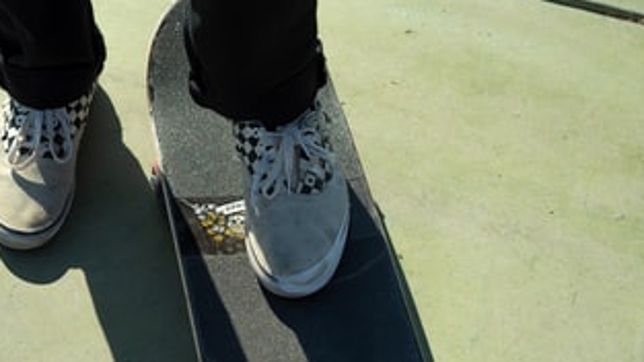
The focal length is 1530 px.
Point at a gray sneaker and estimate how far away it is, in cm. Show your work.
Location: (293, 202)
Opposite edges: (287, 124), (299, 297)
Size in the image = sqrt((299 - 287)^2 + (297 - 124)^2) = 173 px
True size: about 16.0 cm
Distance = focal length * true size / size in the image = 1530 * 16.0 / 173 = 141.5 cm
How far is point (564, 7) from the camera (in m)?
1.684
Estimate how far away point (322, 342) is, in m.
1.385
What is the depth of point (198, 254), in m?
1.445
